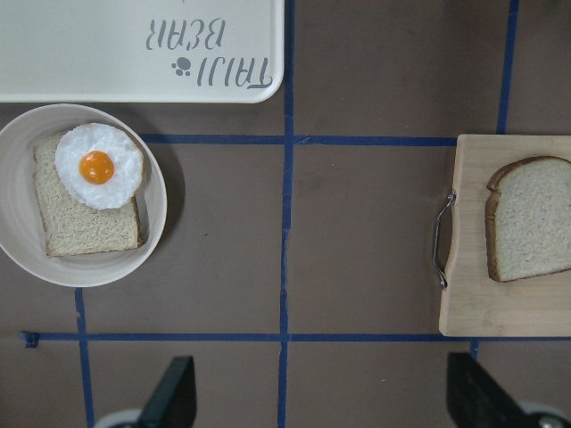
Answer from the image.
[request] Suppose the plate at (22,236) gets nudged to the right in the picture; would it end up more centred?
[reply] Yes
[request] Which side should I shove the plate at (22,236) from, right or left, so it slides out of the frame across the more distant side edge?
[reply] Left
